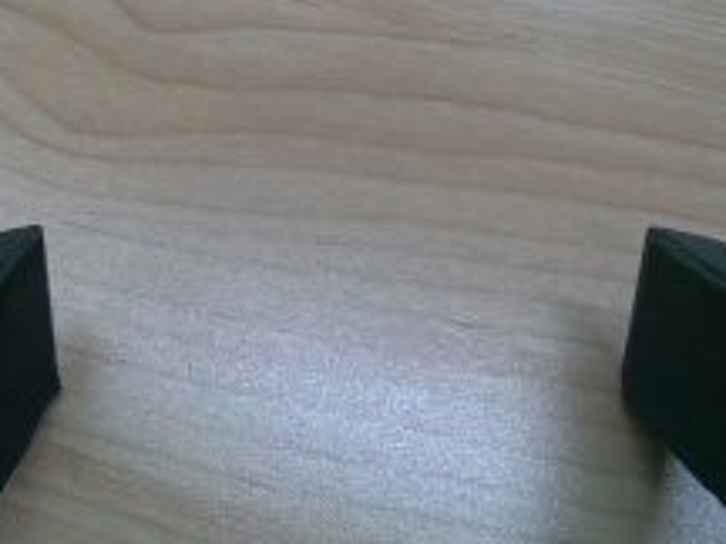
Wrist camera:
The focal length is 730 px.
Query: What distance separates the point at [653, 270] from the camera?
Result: Its depth is about 3.5in.
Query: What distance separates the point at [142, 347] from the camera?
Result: Its depth is about 4.1in.
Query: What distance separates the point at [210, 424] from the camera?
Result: Its depth is about 3.9in.
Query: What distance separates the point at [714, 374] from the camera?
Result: Its depth is about 3.2in.
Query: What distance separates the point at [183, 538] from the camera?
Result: Its depth is about 3.7in.
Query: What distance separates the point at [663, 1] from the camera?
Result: Its depth is about 5.6in.
